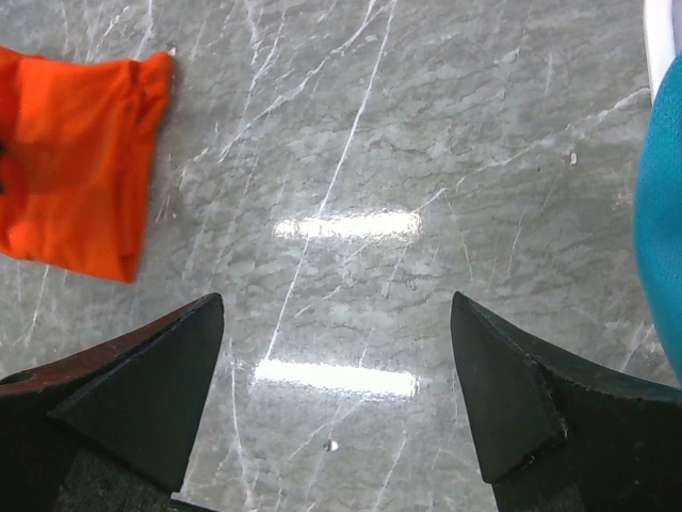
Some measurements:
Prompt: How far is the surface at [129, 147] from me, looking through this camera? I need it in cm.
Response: 38.3 cm

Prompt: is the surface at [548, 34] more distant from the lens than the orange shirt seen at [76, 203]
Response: no

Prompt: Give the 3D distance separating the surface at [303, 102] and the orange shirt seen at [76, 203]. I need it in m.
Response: 0.234 m

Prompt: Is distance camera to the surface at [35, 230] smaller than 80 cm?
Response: yes

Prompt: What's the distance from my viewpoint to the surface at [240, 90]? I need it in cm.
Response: 36.6 cm

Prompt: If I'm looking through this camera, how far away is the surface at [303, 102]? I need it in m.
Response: 0.342 m

